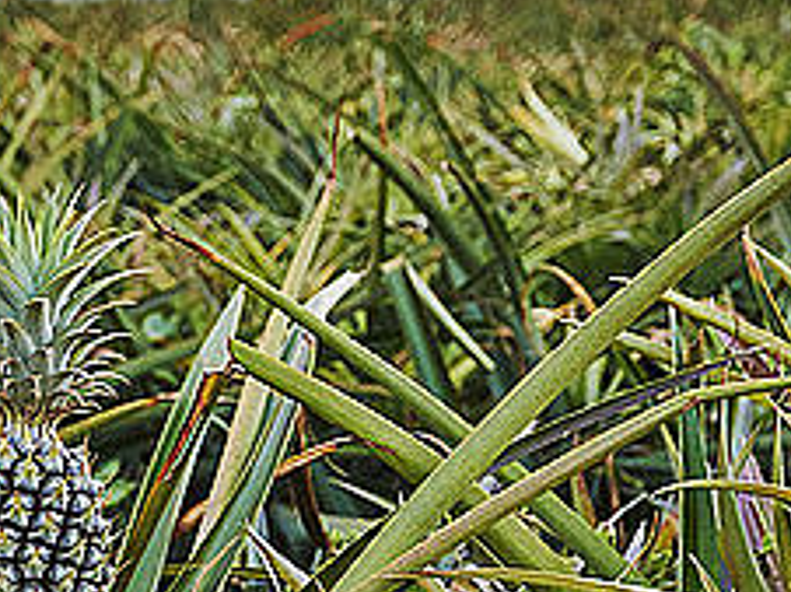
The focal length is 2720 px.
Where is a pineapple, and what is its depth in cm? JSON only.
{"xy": [19, 471], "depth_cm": 140.1}
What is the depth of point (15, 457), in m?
1.41
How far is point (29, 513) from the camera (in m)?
1.40
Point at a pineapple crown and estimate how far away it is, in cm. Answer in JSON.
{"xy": [26, 306], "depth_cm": 144.6}
